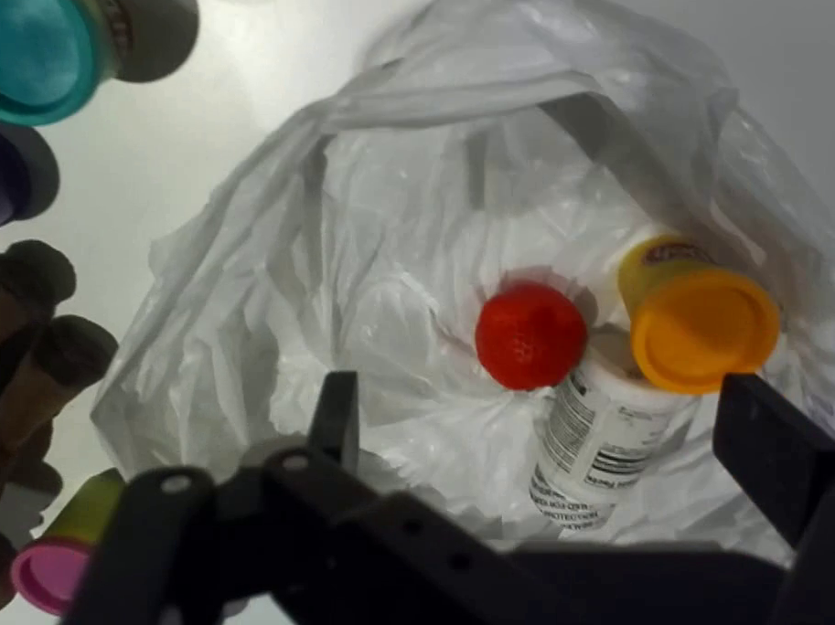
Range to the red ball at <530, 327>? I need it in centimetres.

Roughly 26.6 cm.

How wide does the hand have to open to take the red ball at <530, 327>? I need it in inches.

Roughly 1.7 in.

